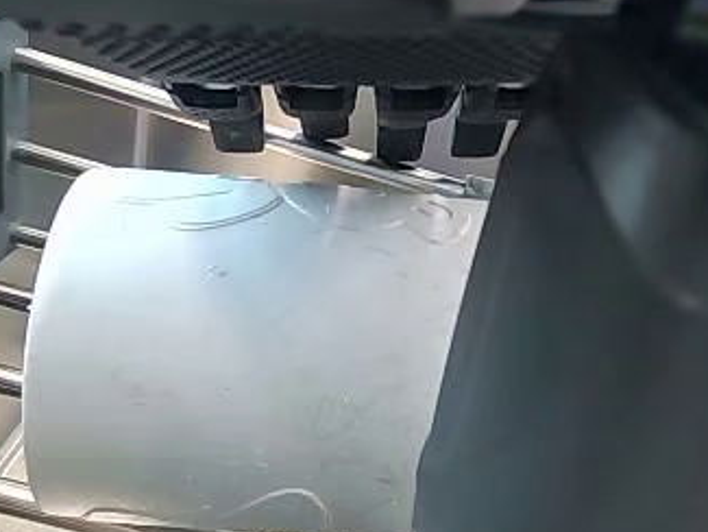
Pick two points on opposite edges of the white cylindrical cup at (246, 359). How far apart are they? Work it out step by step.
Physical size ~ 5.9 cm
Edges: (229, 529), (264, 182)
Size in pixels = sqrt((264 - 229)**2 + (529 - 182)**2) = 349 px
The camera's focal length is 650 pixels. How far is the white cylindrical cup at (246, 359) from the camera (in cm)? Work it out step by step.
Distance = focal length * physical size / size in pixels = 650 * 5.9 / 349 = 11.0 cm
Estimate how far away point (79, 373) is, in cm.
10.4
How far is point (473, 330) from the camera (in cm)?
6.5
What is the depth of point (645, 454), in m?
0.052
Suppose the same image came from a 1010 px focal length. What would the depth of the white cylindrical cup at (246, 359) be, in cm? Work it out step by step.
Distance = focal length * physical size / size in pixels = 1010 * 5.9 / 349 = 17.1 cm
